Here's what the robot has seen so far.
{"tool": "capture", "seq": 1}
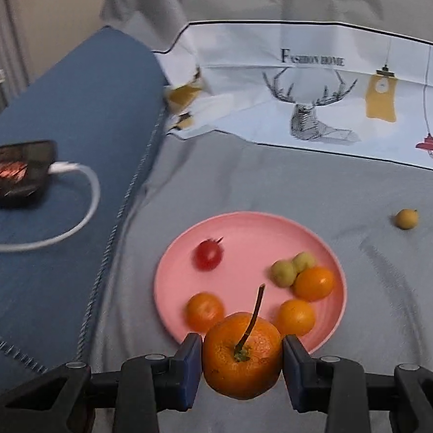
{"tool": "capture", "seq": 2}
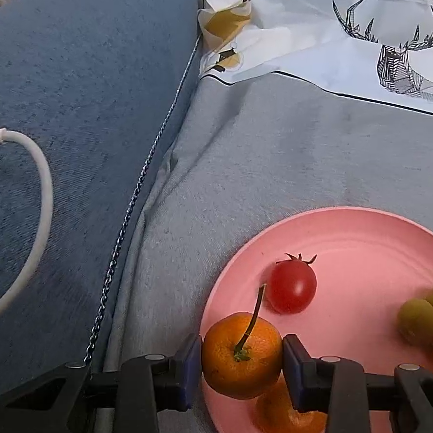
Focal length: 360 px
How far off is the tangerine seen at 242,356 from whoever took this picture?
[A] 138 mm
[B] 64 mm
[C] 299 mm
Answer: A
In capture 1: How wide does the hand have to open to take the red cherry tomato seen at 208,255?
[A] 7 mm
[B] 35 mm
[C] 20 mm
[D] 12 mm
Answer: B
